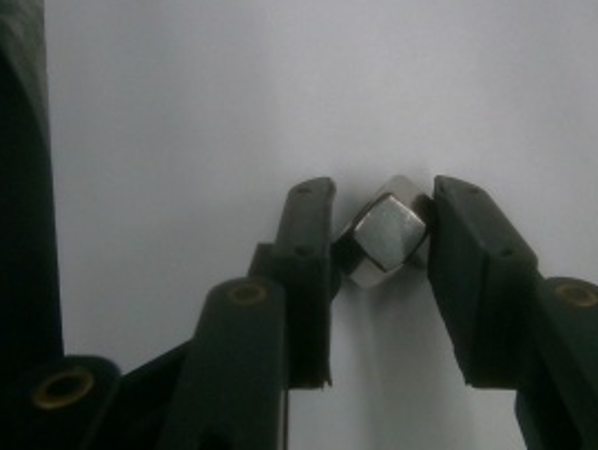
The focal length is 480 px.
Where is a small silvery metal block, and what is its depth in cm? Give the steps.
Pixel: (382, 236)
Edges: (362, 213), (409, 256)
Size in pixels = √((409 - 362)² + (256 - 213)²) = 64 px
Actual size ≈ 1.1 cm
Depth = focal length · actual size / size in pixels = 480 · 1.1 / 64 = 8.2 cm
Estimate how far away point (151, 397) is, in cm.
6.0
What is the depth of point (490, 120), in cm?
11.3
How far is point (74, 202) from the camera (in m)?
0.112
